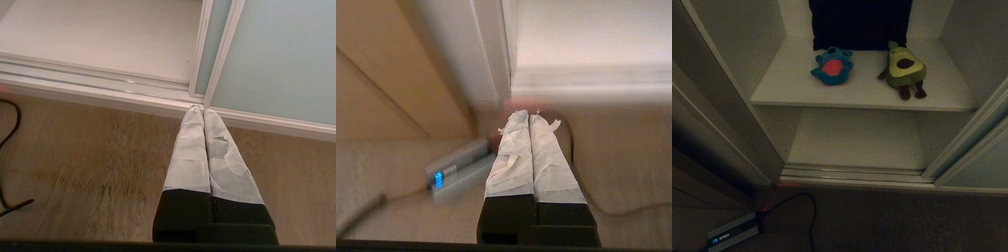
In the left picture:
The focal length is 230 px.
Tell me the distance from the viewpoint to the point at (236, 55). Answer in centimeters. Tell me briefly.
Close to 49.5 cm.
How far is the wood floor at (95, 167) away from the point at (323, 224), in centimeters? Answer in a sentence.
It's about 71.8 cm.
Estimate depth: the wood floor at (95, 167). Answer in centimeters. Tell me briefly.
Estimated at 70.2 cm.
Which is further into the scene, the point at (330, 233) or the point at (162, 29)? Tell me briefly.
Probably the point at (162, 29).
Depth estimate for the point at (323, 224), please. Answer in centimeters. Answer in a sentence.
The point at (323, 224) sits about 65.4 cm away.
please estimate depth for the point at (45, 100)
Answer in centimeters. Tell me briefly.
Looks like 79.2 cm.
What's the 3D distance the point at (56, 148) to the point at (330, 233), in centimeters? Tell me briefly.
~87.5 cm
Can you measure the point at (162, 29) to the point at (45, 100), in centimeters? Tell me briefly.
Estimated: 48.4 cm.
